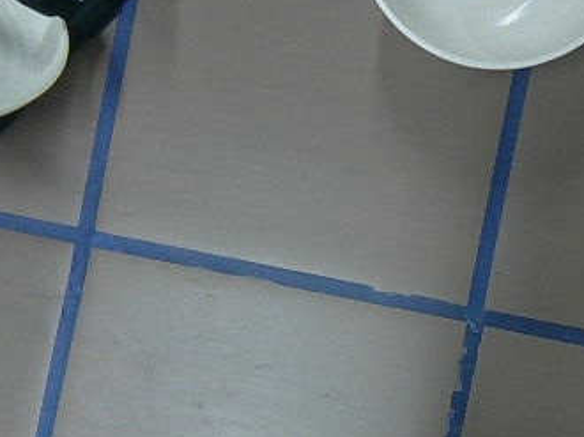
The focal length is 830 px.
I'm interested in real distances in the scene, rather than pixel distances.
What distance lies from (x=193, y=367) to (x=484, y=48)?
25.1 cm

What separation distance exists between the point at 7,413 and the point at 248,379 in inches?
5.71

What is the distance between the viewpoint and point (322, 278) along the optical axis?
0.491 metres

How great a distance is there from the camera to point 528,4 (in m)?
0.461

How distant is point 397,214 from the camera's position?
0.483 metres

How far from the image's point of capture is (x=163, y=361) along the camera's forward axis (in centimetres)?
50.5

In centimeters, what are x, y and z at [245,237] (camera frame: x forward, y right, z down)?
(49.8, -2.7, 1.2)

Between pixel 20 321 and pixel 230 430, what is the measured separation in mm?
141

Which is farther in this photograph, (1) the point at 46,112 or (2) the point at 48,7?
(1) the point at 46,112

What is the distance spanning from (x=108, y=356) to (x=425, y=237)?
7.89 inches

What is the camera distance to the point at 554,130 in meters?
0.468

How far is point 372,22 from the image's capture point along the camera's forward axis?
1.583 feet

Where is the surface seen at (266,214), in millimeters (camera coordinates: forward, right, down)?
(495, -15, -2)

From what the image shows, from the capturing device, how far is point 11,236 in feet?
1.701

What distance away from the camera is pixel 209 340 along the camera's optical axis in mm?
501

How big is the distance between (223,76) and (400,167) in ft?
0.381

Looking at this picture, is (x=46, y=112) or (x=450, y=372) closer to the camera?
(x=450, y=372)

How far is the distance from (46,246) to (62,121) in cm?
7.5

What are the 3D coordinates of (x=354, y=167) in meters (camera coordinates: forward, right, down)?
(0.487, 0.037, -0.030)

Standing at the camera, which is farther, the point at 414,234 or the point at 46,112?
the point at 46,112

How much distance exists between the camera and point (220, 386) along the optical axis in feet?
1.641
